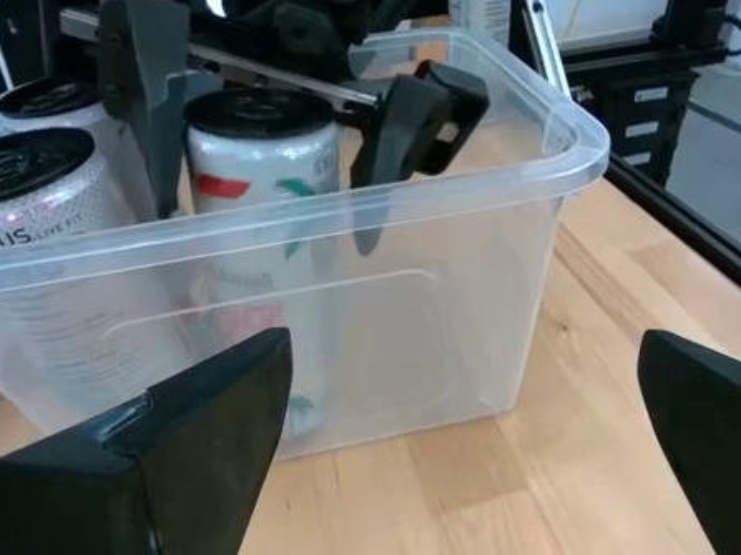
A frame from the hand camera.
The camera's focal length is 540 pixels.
Question: By how much, and which way, is the white-and-red label located at [260, 173] off to the side of the gripper (cm)? Count right as positive.
Answer: -5.7

Question: As viewed from the wrist camera, by how much is the white-and-red label located at [260, 173] above or below the gripper's line (cm)? Positive means up.
Answer: 2.1

Question: How far past the fingertips, in the pointing direction, is the white-and-red label located at [260, 173] (cm)?
Answer: 8.3

